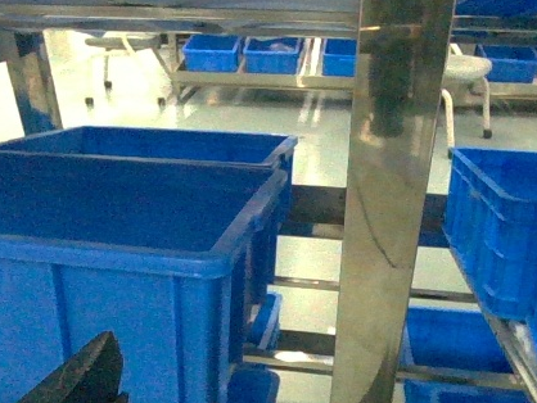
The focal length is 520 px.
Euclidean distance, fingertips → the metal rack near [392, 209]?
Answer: Roughly 16.3 cm.
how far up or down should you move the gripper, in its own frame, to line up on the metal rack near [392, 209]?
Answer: Down 4.9 cm.
